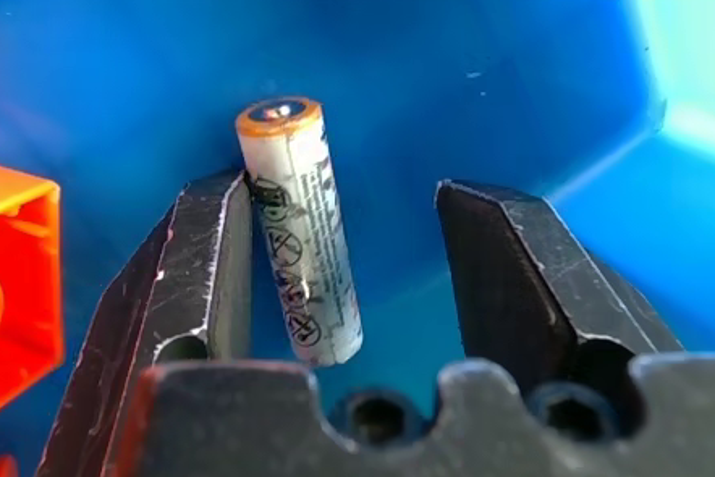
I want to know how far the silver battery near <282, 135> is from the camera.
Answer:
101 millimeters
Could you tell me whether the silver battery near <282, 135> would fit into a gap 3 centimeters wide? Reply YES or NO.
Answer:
YES
